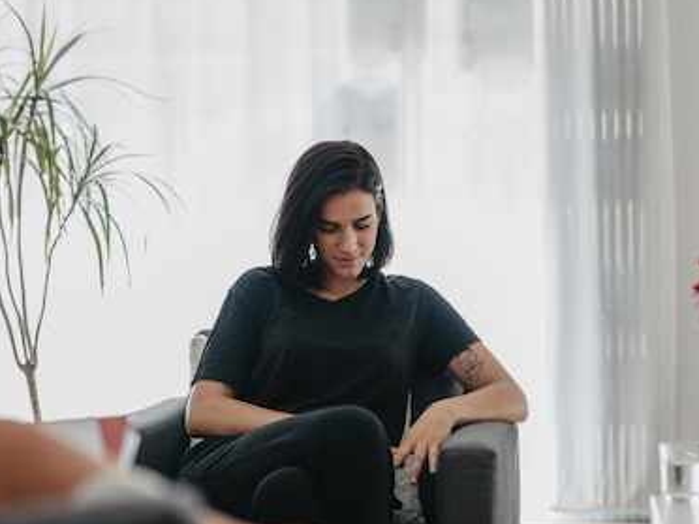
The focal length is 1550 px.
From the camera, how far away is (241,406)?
3171mm

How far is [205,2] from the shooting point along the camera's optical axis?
4608 mm

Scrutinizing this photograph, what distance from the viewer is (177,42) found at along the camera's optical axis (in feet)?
15.1

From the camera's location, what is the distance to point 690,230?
4426 mm

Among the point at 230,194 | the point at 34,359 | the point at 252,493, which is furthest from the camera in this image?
the point at 230,194

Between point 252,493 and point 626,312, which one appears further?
point 626,312

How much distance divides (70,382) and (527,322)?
137cm

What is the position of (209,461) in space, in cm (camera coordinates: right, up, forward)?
(-27, -39, 300)

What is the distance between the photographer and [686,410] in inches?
174

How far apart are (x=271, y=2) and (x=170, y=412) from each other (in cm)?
165

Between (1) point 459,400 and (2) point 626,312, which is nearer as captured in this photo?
(1) point 459,400

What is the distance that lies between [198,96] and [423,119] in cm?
67

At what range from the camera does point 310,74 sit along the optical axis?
454 cm

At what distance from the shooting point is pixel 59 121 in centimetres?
460

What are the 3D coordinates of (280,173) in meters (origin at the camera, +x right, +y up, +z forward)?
(-0.20, 0.26, 4.55)

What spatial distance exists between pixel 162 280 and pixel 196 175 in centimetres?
33

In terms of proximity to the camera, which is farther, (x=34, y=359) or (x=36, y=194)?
(x=36, y=194)

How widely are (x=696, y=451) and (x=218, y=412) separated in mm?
959

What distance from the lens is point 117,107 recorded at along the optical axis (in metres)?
4.61

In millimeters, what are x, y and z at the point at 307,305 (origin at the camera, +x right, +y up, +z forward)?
(-92, -94, 3356)

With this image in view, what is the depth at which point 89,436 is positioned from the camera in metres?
1.43

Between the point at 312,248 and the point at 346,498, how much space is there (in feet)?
2.63

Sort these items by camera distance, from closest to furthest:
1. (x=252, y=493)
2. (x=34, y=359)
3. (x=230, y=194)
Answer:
(x=252, y=493) < (x=34, y=359) < (x=230, y=194)
